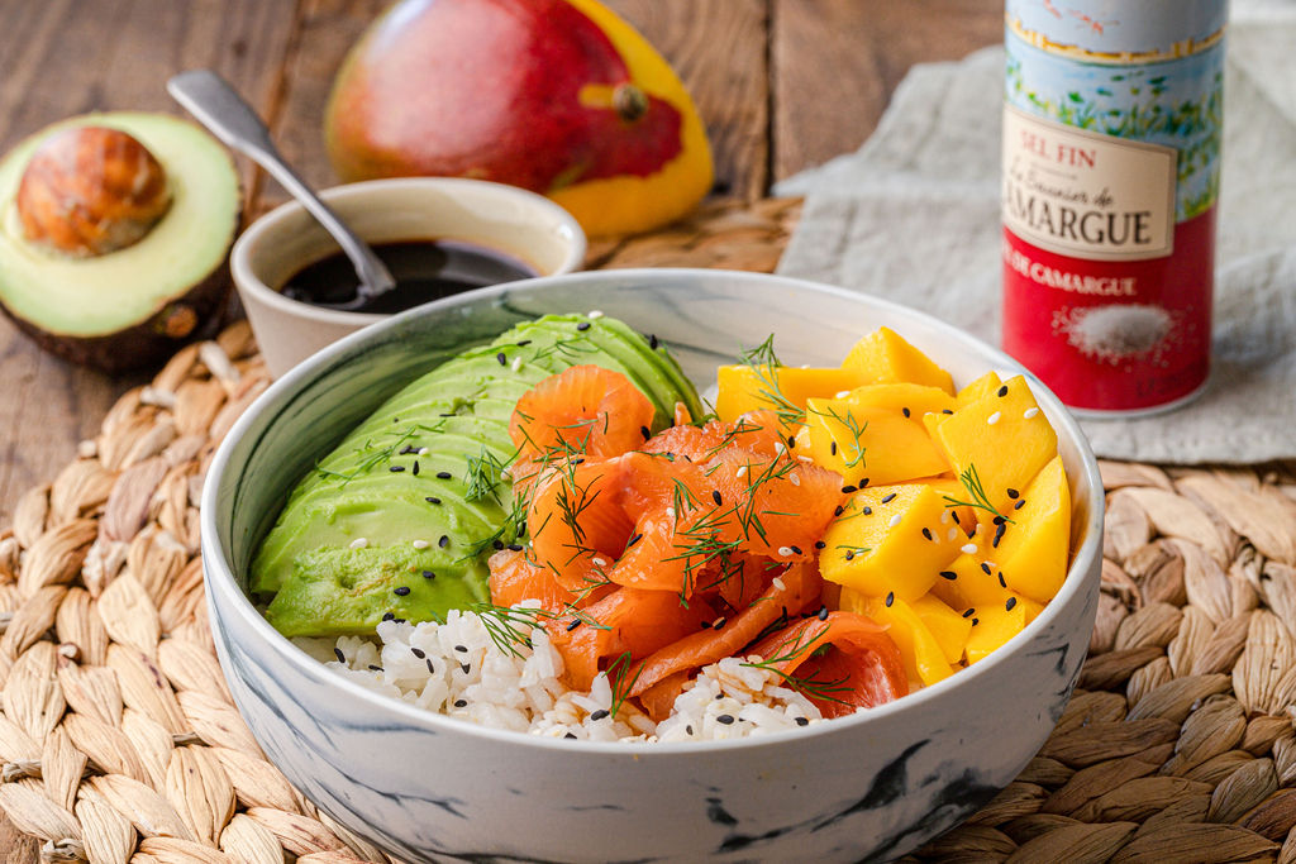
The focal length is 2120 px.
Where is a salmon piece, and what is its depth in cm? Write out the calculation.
Location: (734, 628)
Edge pixels: (630, 690), (819, 577)
Apparent size = sqrt((819 - 630)^2 + (690 - 577)^2) = 220 px
Physical size ≈ 3.8 cm
Distance from the camera = focal length * physical size / apparent size = 2120 * 3.8 / 220 = 36.6 cm
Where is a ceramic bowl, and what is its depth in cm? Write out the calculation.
Location: (380, 224)
Edge pixels: (237, 286), (558, 206)
Apparent size = sqrt((558 - 237)^2 + (286 - 206)^2) = 331 px
Physical size ≈ 8.5 cm
Distance from the camera = focal length * physical size / apparent size = 2120 * 8.5 / 331 = 54.4 cm
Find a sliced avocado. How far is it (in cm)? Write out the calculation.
Location: (446, 490)
Edge pixels: (271, 617), (625, 327)
Apparent size = sqrt((625 - 271)^2 + (617 - 327)^2) = 458 px
Physical size ≈ 8.6 cm
Distance from the camera = focal length * physical size / apparent size = 2120 * 8.6 / 458 = 39.8 cm
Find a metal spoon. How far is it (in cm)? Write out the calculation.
Location: (267, 157)
Edge pixels: (190, 71), (384, 291)
Apparent size = sqrt((384 - 190)^2 + (291 - 71)^2) = 293 px
Physical size ≈ 7.9 cm
Distance from the camera = focal length * physical size / apparent size = 2120 * 7.9 / 293 = 57.2 cm
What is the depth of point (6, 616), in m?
0.45
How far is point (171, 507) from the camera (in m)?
0.48
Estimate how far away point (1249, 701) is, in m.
0.41
